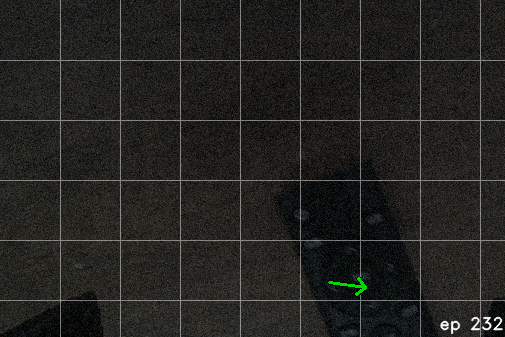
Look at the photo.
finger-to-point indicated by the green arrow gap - 54 mm
